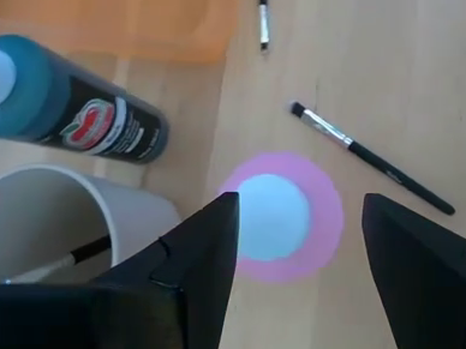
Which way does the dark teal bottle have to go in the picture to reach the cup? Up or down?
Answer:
down
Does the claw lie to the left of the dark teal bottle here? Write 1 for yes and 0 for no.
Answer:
0
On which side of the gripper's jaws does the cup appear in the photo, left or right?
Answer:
left
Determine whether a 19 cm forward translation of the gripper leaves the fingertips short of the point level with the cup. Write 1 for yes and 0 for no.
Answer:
0
